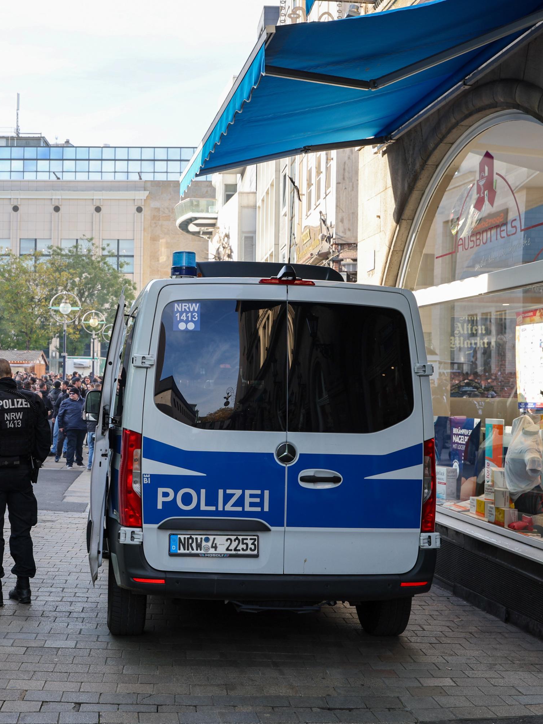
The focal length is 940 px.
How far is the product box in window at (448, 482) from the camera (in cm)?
939.1
